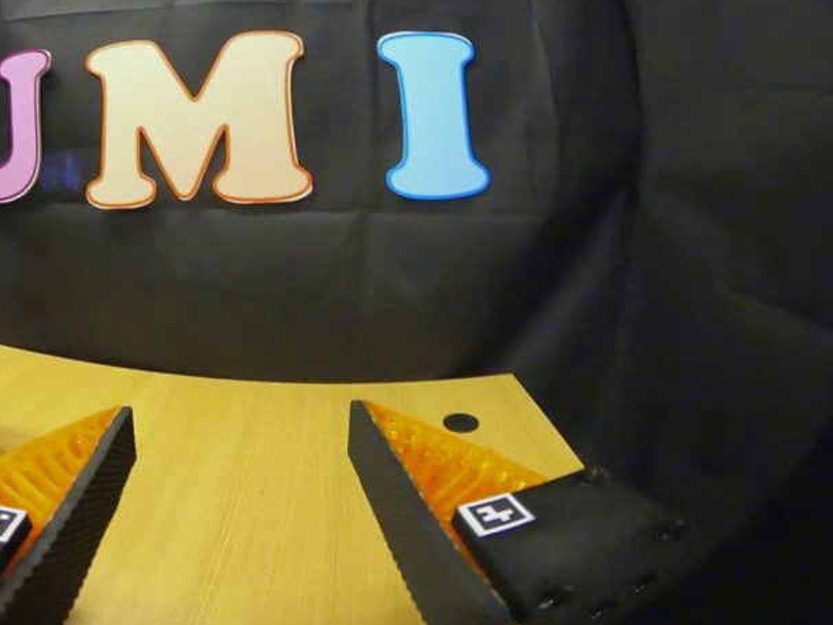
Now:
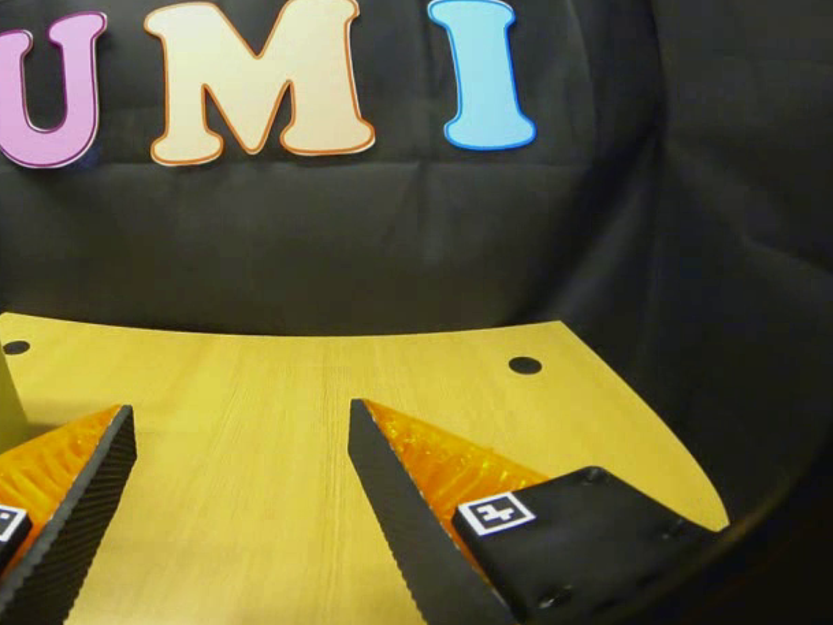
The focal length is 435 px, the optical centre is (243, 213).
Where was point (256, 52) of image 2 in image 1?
[193, 94]
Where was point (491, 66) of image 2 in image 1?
[443, 107]
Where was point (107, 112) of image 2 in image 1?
[49, 151]
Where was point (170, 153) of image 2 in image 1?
[104, 196]
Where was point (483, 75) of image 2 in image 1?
[434, 118]
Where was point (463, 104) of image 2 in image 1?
[409, 149]
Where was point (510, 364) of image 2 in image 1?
[446, 421]
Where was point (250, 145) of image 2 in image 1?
[183, 191]
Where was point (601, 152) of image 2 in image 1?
[565, 198]
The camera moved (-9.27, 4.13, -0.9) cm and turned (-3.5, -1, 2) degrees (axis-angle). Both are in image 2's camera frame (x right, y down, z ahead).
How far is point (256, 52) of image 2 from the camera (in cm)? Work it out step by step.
In image 1: (193, 94)
Lens distortion: too large to triangulate
Estimated depth ~ 63.8 cm
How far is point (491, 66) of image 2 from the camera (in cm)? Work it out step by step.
In image 1: (443, 107)
Lens distortion: too large to triangulate
Estimated depth ~ 57.6 cm
